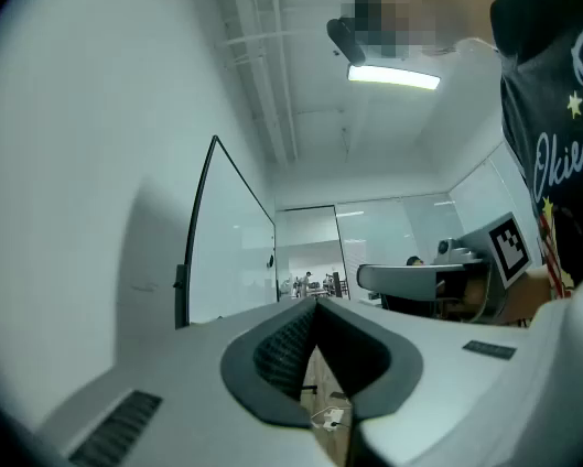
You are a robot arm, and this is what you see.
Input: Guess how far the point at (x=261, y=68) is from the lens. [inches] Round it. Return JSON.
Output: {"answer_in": 38}
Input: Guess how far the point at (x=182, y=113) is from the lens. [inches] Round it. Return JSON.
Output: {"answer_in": 22}
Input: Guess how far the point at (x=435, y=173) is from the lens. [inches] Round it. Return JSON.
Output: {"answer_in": 83}
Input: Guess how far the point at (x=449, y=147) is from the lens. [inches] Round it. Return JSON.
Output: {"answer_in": 71}
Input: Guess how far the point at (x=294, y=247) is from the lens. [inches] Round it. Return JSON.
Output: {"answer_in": 87}
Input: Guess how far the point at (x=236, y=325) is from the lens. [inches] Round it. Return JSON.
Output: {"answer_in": 3}
